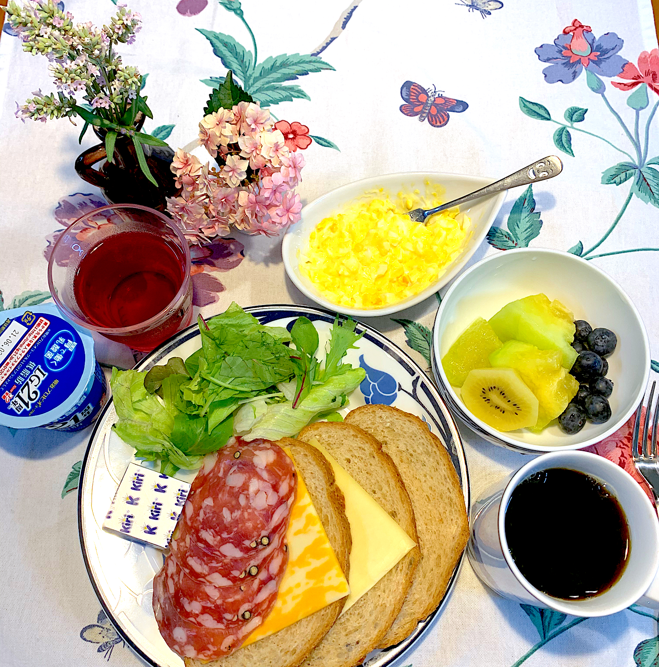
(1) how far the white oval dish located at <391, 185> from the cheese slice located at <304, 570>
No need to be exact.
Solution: It's about 259 millimetres.
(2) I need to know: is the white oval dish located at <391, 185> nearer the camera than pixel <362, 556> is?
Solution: No
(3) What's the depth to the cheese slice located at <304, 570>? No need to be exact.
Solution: 380 millimetres or so.
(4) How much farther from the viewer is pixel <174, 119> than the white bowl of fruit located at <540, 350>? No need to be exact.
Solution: Around 93 millimetres, I think.
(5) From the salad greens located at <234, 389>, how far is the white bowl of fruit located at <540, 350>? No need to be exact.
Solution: Best guess: 190 millimetres.
